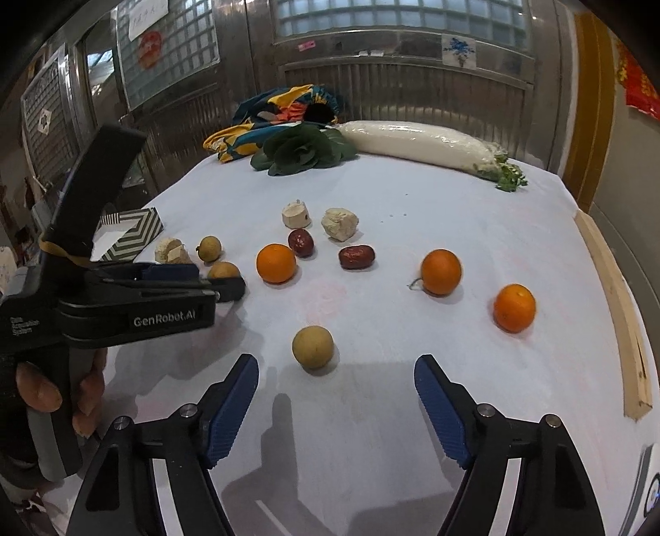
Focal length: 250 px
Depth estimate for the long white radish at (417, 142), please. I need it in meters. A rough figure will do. The camera is 0.34 meters from the long white radish at (417, 142).
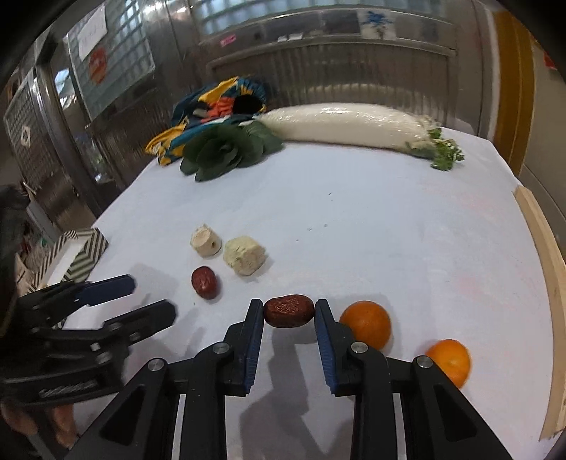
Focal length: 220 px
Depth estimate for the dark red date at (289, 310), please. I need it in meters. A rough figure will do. The camera is 0.12 meters from the dark red date at (289, 310).
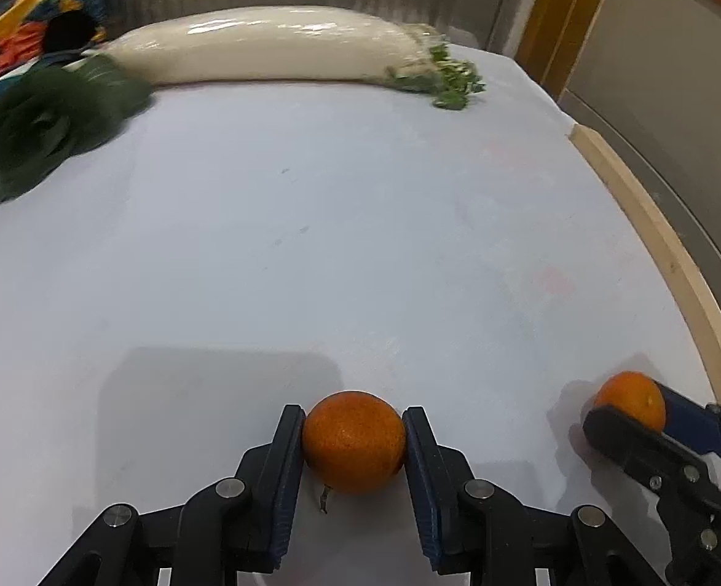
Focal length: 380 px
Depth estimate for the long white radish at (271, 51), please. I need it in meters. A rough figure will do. The camera is 0.26 meters from the long white radish at (271, 51).
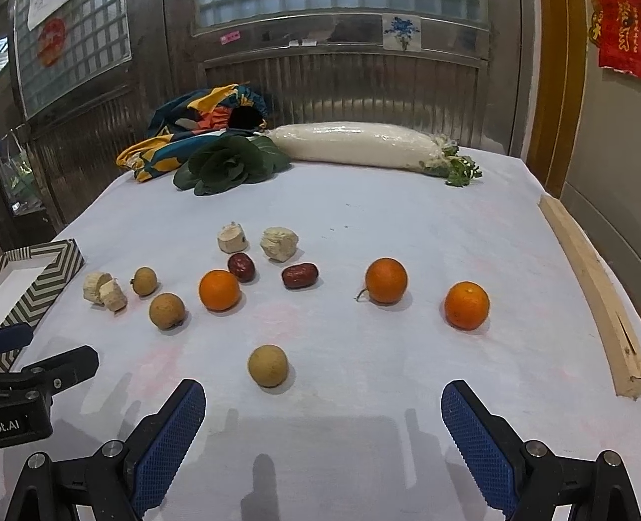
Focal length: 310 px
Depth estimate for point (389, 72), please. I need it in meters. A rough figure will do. The camera is 0.55 meters from point (389, 72).
